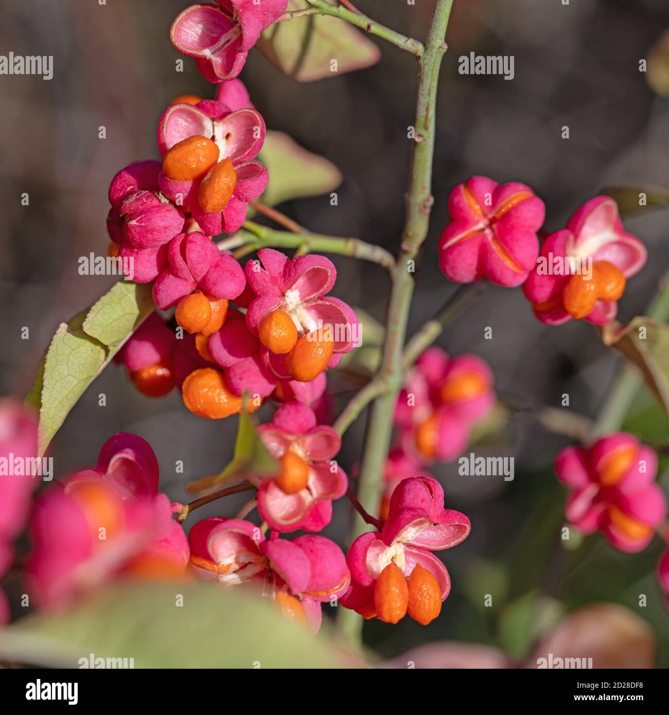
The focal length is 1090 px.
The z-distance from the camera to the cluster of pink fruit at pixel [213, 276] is 14.1 cm.
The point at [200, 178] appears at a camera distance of 14.2 cm.
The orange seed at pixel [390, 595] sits 13.6 cm from the camera.
